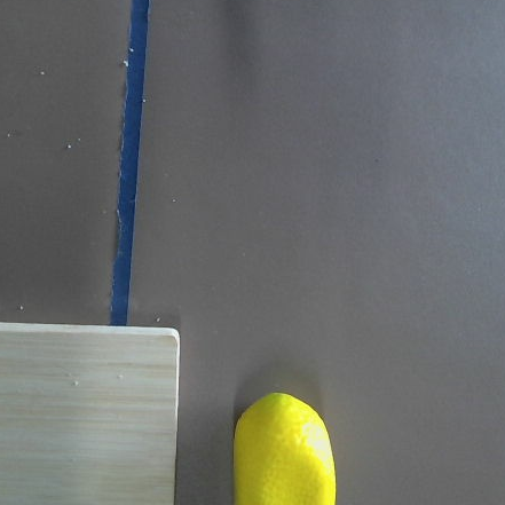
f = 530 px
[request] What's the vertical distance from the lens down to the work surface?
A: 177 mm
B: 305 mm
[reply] B
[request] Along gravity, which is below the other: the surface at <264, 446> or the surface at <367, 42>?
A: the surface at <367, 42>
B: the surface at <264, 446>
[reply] A
